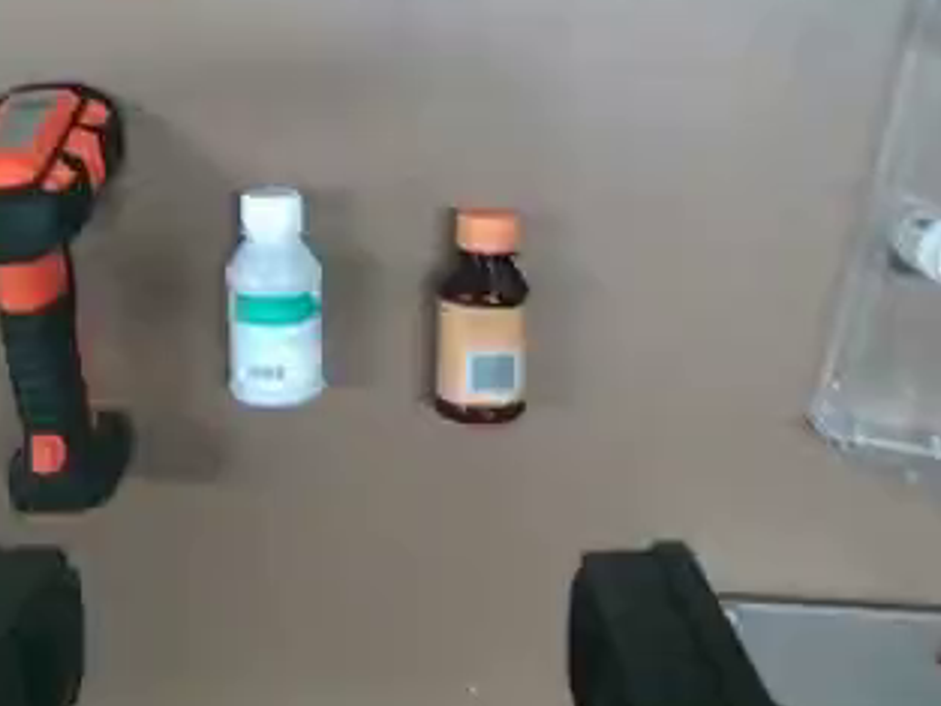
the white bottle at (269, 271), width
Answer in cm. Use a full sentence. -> To fit around the white bottle at (269, 271), the fingers should spread 4.2 centimetres.
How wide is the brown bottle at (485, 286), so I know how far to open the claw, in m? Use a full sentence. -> A gripper closing on the brown bottle at (485, 286) needs an opening of about 0.040 metres.
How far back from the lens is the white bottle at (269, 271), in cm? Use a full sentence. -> The distance between the lens and the white bottle at (269, 271) is 54.2 centimetres.
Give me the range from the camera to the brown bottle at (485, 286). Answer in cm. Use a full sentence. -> The distance from the camera to the brown bottle at (485, 286) is 54.4 centimetres.
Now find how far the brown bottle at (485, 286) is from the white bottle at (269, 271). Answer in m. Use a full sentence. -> The segment joining the white bottle at (269, 271) and the brown bottle at (485, 286) has a length of 0.101 metres.
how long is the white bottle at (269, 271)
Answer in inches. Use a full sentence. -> The length of the white bottle at (269, 271) is about 4.1 inches.
